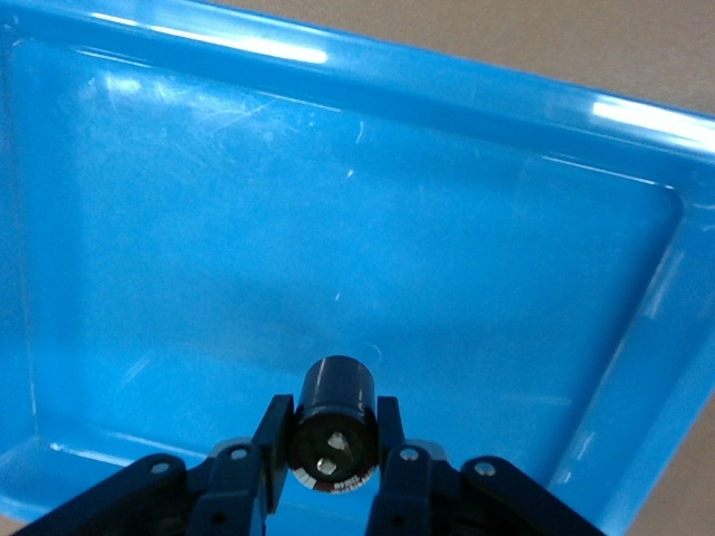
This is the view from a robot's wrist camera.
Between the point at <410, 430> and the point at <30, 72>, the nearer to the camera turns out to be the point at <30, 72>.
Behind the point at <383, 22>, at a greater camera distance, sits the point at <135, 172>, by 2.6 centimetres.
When the point at <398, 242> and the point at <394, 466> are compared by camera distance, the farther is the point at <398, 242>.
Looking through the camera, the point at <19, 305> is about 21.3 centimetres away.
As the crow flies, the point at <135, 172> to the point at <30, 72> is 5.4 centimetres.
The vector from the point at <410, 430> to the point at <398, 242> has a length of 10.2 centimetres.
As the crow flies, the point at <394, 466> to the point at <383, 22> is 15.2 centimetres.
